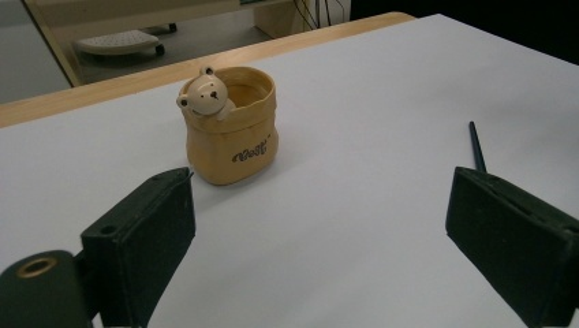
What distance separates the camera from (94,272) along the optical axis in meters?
0.061

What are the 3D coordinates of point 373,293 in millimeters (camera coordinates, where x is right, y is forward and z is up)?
(58, 200, -88)

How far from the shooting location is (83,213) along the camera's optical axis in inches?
9.52

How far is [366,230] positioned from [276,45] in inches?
15.54

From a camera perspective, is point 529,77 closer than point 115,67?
Yes

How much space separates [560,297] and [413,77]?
15.91 inches

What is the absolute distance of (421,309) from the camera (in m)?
0.193

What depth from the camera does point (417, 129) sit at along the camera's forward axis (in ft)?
1.086

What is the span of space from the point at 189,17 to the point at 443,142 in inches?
52.56

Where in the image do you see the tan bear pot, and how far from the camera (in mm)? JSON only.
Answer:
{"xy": [227, 126], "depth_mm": 224}

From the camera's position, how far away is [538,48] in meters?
0.941

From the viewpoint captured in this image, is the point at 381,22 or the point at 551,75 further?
the point at 381,22

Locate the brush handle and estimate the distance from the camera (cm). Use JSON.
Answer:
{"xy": [475, 145], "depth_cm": 30.8}

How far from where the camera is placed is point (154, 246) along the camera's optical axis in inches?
2.83

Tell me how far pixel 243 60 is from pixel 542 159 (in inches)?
16.17

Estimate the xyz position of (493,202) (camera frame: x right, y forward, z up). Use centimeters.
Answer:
(5.3, 7.5, -1.0)

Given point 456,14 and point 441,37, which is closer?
point 441,37

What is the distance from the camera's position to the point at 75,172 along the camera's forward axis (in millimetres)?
274

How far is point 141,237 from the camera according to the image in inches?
2.61
